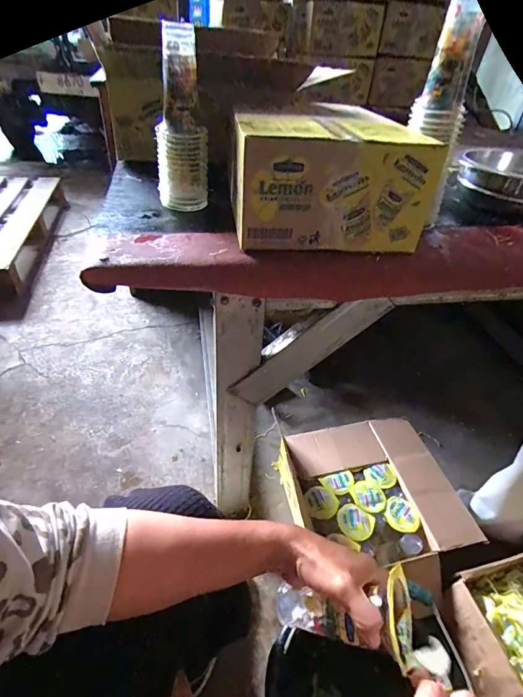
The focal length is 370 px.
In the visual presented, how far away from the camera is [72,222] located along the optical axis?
74.54 inches

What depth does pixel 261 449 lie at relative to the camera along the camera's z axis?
3.374 feet

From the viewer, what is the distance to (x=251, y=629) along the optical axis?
727mm

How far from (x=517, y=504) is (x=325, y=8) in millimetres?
1470

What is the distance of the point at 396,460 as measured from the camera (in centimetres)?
88.5

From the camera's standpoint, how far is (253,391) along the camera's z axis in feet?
2.11

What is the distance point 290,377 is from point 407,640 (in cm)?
38.9

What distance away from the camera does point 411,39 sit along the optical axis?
47.10 inches

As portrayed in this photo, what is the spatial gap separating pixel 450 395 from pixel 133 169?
1.00 metres

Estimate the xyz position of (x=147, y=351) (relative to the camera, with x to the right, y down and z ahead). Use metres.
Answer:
(-0.393, 0.010, 1.280)

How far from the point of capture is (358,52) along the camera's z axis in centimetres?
122.5

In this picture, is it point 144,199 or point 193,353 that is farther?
point 193,353

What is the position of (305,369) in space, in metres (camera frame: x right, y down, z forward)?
(0.075, 0.036, 0.640)

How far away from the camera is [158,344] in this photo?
1325 mm

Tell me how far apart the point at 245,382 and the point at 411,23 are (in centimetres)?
132.0

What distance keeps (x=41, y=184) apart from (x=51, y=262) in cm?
62.7

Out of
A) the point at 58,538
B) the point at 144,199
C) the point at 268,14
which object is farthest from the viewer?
the point at 268,14

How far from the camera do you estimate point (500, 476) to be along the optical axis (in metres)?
0.77

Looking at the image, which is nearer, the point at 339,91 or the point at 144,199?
the point at 144,199

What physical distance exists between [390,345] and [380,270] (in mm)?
655

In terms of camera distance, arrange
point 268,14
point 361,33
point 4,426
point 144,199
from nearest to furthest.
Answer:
point 144,199, point 4,426, point 361,33, point 268,14

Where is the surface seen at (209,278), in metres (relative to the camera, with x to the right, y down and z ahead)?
(-0.067, -0.089, 0.471)

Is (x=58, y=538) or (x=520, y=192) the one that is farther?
(x=520, y=192)
